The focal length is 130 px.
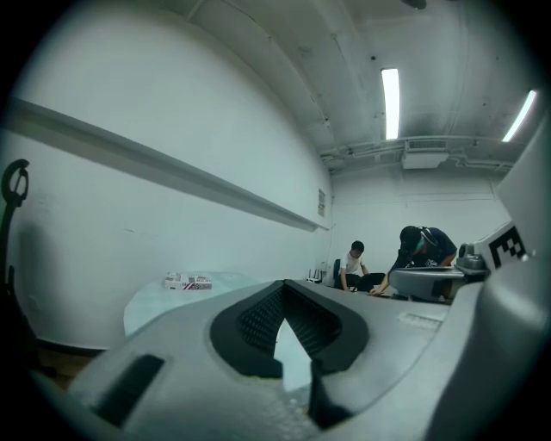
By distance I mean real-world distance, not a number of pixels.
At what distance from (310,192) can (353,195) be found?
1.431 meters

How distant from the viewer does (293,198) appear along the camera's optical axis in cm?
171.5

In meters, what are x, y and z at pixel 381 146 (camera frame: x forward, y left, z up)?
(2.031, -2.136, 1.492)

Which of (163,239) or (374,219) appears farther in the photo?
(374,219)

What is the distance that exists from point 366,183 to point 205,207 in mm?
3277

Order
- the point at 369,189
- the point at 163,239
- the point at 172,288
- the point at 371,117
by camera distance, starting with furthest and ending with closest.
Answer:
1. the point at 369,189
2. the point at 371,117
3. the point at 163,239
4. the point at 172,288

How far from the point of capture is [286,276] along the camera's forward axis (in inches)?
71.58

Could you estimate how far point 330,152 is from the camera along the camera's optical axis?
8.199 ft

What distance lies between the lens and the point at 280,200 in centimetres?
149.0

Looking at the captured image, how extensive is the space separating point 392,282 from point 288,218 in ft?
5.796

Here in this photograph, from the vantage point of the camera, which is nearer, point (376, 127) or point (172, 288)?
point (172, 288)

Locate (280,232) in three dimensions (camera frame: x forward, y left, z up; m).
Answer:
(1.732, -0.036, -0.170)

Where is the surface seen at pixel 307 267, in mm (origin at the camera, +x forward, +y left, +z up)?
(2378, -581, -925)

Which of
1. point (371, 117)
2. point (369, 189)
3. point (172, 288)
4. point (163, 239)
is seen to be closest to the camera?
point (172, 288)

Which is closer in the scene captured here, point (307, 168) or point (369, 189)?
point (307, 168)

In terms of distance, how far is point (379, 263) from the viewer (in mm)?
2217

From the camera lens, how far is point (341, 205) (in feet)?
9.789

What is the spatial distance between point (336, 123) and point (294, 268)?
8.586 feet

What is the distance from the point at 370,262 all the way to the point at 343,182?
6.618 ft

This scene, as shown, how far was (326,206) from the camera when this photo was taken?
282.9 cm

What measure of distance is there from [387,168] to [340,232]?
193.9 centimetres

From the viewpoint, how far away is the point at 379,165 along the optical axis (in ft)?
8.307

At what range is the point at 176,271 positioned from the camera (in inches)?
29.94
